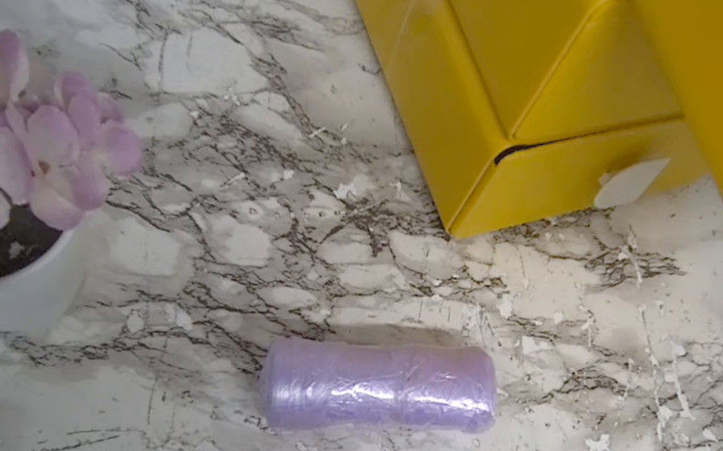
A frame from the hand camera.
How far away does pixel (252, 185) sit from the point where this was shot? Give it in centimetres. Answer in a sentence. Measured from the camera, pixel (252, 185) is 31.8 cm away.
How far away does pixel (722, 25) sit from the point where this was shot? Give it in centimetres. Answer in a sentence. Measured from the camera, pixel (722, 25) is 17.1 cm away.
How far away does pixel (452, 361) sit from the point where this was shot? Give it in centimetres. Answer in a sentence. Measured from the camera, pixel (452, 361) is 26.4 cm away.
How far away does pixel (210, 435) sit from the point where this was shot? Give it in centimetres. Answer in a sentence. Measured from the camera, pixel (210, 435) is 25.5 cm away.
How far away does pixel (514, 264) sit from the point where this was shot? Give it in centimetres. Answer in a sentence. Measured from the camera, pixel (514, 264) is 32.9 cm away.
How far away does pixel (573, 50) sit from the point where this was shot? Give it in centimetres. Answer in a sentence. Measured from the camera, pixel (573, 50) is 22.4 cm away.
